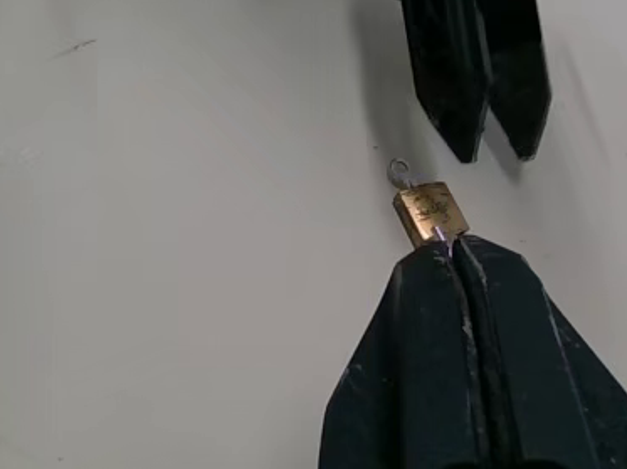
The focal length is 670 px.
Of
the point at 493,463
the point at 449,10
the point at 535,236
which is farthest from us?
the point at 535,236

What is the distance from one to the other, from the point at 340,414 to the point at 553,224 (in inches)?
9.59

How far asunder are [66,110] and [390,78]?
13.6 cm

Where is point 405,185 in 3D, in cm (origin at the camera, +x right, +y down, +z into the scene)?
(3.8, -2.0, 26.8)

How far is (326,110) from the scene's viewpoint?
10.71 inches

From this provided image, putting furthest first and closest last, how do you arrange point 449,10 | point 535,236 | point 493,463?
point 535,236
point 449,10
point 493,463

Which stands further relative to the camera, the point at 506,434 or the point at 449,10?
the point at 449,10

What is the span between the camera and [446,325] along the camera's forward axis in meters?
0.07

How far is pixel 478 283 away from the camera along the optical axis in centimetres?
7.5

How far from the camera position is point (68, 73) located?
24.3cm

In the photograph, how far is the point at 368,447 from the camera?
0.06 metres

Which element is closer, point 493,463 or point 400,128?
point 493,463

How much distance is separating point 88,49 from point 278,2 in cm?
8.7

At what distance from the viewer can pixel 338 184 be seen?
25.6cm

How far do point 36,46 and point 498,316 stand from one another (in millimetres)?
224

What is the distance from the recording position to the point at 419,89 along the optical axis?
249 millimetres

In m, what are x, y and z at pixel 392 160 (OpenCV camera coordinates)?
(0.033, -0.031, 0.271)

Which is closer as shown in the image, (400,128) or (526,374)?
(526,374)

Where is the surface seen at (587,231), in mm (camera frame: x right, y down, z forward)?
(126, -1, 293)

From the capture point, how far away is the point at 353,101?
279 millimetres

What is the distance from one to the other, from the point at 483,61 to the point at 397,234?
0.240 ft

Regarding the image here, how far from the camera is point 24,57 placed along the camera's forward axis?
24.1 cm

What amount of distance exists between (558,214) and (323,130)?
11.4cm
